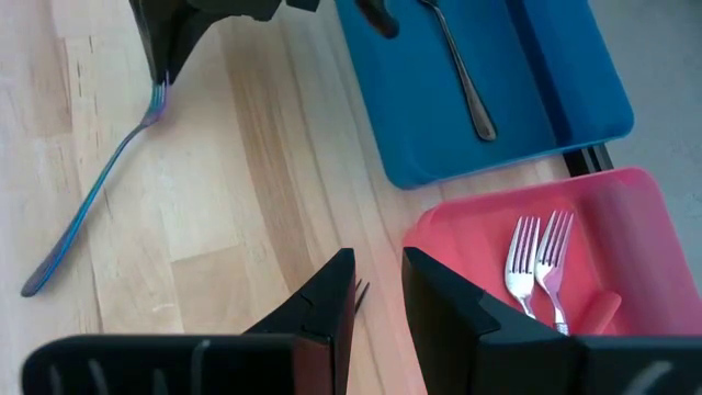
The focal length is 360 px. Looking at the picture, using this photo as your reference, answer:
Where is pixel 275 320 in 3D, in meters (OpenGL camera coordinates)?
(-0.013, -0.021, -0.062)

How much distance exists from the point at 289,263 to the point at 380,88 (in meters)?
0.14

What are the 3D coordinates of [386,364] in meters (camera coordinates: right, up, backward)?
(0.027, -0.118, -0.254)

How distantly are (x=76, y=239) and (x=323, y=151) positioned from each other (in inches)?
6.95

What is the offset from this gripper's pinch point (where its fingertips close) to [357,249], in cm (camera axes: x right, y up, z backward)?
(-0.5, -1.9, -15.8)

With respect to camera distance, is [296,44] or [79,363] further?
[296,44]

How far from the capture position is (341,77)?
29.5cm

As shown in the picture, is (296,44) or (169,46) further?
(296,44)

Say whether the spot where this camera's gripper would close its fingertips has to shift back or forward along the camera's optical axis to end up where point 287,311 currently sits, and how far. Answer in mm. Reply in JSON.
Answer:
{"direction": "back", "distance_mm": 43}

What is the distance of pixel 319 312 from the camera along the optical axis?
66 mm

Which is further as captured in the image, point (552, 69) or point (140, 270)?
point (552, 69)

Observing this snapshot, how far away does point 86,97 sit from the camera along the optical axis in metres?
0.25

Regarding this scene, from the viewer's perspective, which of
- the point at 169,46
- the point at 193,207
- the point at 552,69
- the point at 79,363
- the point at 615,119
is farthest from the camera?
the point at 552,69

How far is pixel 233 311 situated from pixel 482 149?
0.24 meters

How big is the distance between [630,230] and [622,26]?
1.101 feet

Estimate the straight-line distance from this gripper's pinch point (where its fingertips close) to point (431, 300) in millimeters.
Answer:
28

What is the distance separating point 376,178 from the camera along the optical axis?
11.13 inches

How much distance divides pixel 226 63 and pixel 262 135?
0.215 ft

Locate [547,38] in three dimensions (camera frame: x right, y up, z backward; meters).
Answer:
(0.175, 0.142, -0.311)

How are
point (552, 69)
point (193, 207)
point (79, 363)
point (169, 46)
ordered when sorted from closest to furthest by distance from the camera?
point (79, 363) < point (169, 46) < point (193, 207) < point (552, 69)

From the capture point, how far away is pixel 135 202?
9.51 inches

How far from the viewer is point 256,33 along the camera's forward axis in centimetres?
28.7

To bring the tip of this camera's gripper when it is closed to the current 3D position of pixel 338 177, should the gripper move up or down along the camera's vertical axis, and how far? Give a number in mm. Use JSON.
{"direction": "up", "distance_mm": 36}

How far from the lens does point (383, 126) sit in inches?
10.18

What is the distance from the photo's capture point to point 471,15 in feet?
1.09

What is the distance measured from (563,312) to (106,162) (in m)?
0.36

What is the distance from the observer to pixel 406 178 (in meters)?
0.25
